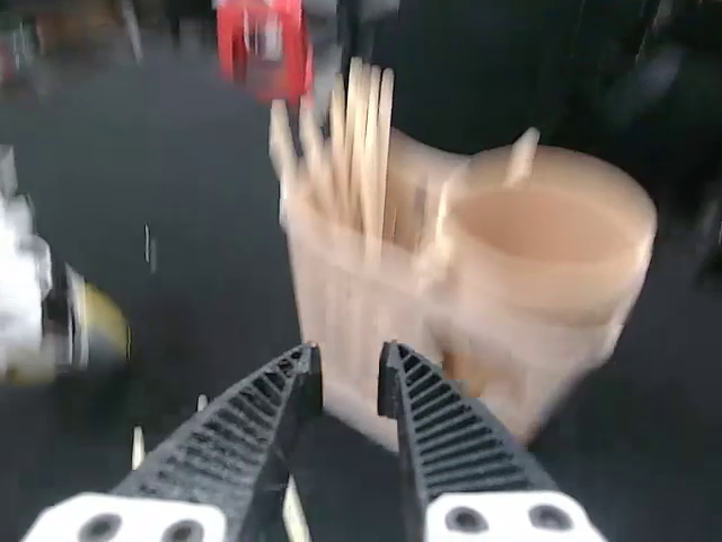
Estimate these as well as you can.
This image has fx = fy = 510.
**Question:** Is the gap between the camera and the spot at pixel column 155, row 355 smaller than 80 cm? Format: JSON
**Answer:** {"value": true}

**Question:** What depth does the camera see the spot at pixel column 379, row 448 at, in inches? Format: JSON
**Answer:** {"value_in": 11.4}

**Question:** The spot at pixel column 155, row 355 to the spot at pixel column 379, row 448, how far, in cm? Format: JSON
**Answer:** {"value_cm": 15.2}

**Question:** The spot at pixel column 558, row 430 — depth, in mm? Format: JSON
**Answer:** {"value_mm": 298}

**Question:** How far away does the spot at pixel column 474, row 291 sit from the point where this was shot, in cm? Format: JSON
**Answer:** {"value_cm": 21.1}

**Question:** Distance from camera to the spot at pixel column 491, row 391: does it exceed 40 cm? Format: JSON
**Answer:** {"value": false}

